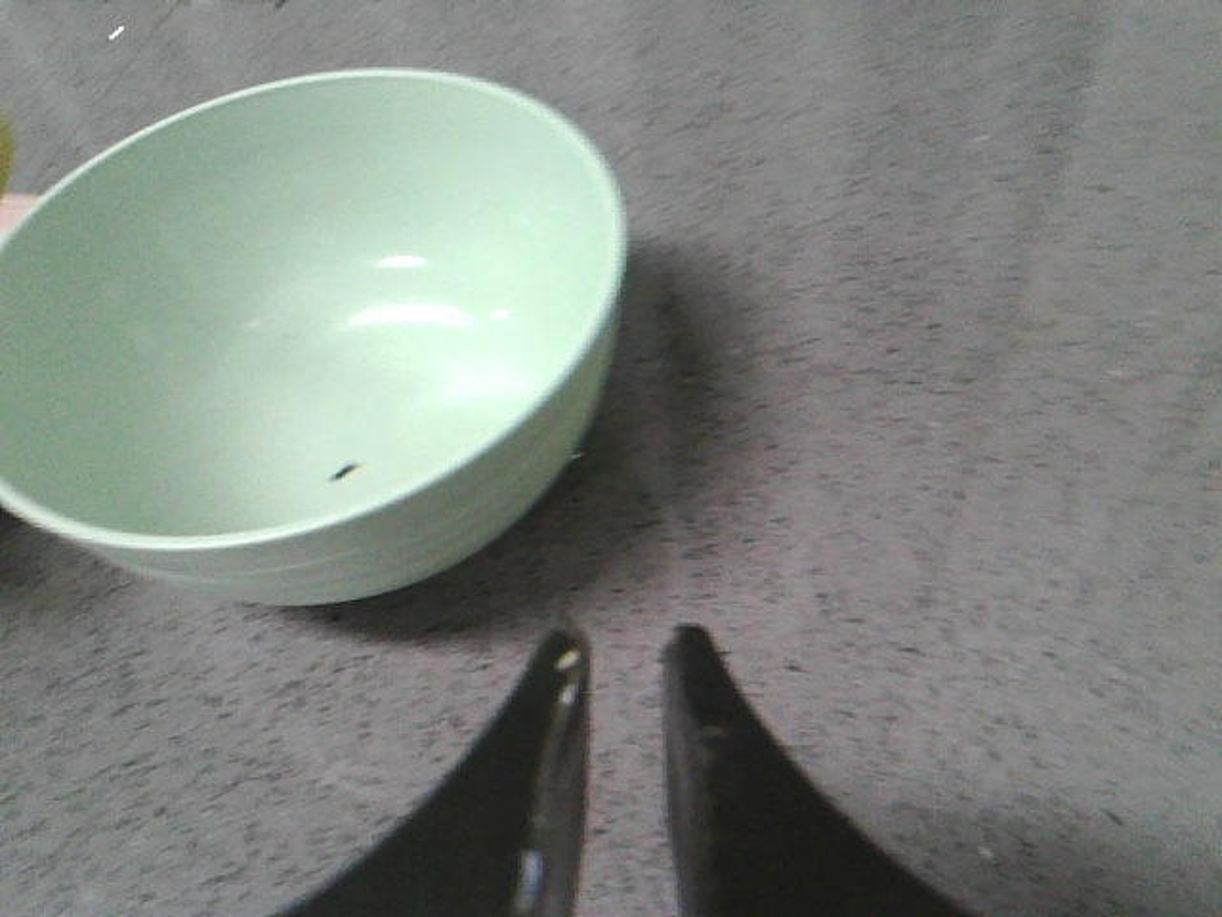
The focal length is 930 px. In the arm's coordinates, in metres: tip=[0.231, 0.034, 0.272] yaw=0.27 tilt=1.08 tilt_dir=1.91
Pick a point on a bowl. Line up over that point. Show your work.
Bowl: pixel (308, 342)
Where the gripper would land: (636, 732)
Error right in the image: about -0.133 m
Error up in the image: about 0.213 m
Image right, in the arm's axes = (cos(yaw), sin(yaw)) = (cos(0.27), sin(0.27)) = (0.964, 0.267)
Image up, in the arm's axes = (-sin(yaw), cos(yaw)) = (-0.267, 0.964)
Move = error right * image right + error up * image up = -0.133 * (0.964, 0.267) + 0.213 * (-0.267, 0.964) = (-0.185, 0.170) m
Goal = tip + move = (0.231, 0.034) + (-0.185, 0.170) = (0.046, 0.204) m
Distance to move = sqrt((-0.185)^2 + 0.170^2) = 0.251 m
Already lined up (within 0.02 m)? 0.251 >= 0.02, so no
